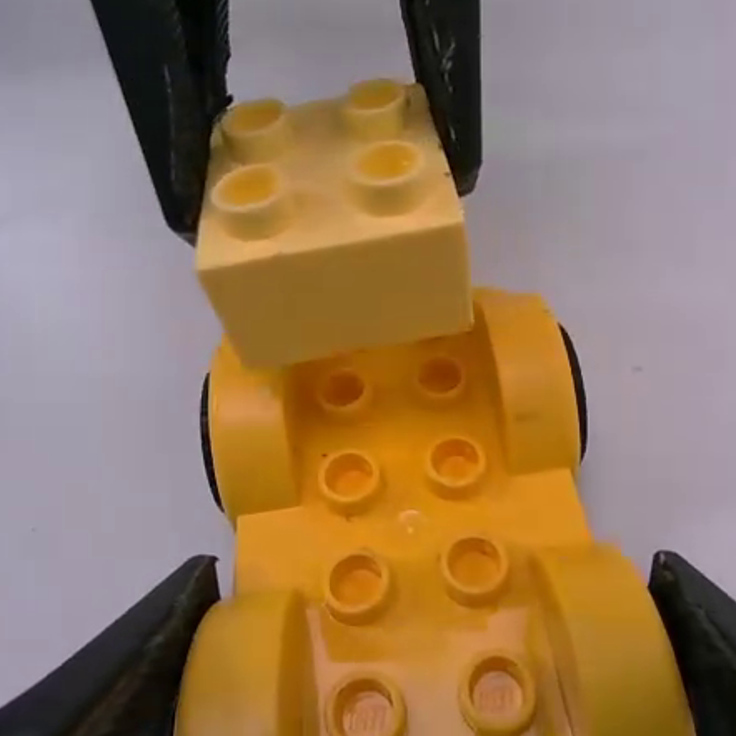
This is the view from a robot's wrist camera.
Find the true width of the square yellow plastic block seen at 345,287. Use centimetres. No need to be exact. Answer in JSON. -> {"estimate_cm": 3}
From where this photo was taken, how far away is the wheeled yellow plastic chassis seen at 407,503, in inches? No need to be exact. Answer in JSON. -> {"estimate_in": 4}
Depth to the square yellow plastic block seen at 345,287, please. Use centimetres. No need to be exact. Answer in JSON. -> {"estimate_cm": 8}
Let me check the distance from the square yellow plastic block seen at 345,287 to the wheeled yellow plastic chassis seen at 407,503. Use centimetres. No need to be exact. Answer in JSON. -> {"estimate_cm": 3}
